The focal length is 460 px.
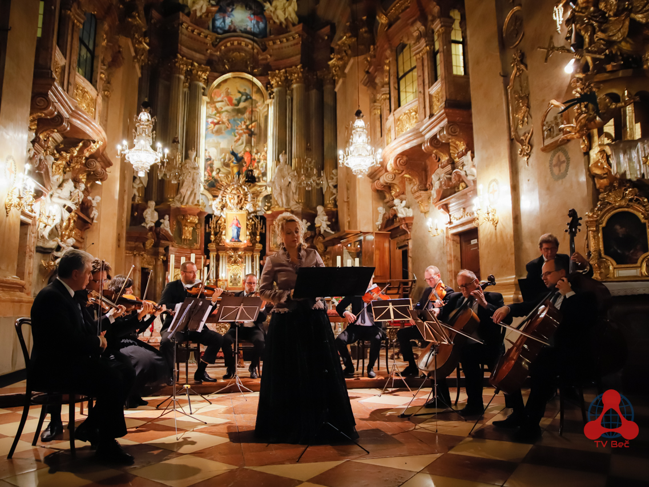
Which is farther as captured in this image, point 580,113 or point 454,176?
point 454,176

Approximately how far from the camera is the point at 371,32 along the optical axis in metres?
14.9

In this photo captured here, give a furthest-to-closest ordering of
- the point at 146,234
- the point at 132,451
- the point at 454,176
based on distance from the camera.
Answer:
the point at 146,234, the point at 454,176, the point at 132,451

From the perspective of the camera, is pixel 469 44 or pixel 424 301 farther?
pixel 469 44

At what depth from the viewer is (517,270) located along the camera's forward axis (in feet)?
25.7

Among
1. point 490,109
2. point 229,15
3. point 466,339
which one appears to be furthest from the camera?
point 229,15

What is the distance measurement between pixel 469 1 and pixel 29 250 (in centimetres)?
995

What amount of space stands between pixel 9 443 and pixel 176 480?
1.69 metres

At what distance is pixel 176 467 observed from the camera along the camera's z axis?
2808 mm

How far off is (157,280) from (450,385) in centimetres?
1244

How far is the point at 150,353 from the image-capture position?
4155 mm

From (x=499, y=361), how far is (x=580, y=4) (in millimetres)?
5234

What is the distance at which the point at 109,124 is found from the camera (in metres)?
12.4

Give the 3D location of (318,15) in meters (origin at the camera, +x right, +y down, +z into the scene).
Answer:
(-0.25, -9.53, 19.22)

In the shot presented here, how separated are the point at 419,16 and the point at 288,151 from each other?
810 centimetres

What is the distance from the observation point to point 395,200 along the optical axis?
1344cm

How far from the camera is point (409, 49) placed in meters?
12.6

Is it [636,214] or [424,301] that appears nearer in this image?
[636,214]

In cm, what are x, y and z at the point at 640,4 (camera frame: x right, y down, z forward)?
(389, -295, 574)

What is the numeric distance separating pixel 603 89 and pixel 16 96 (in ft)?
27.6

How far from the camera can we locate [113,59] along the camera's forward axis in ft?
41.2

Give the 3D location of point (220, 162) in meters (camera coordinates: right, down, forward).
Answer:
(-4.24, -3.27, 18.56)

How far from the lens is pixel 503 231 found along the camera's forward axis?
8209mm
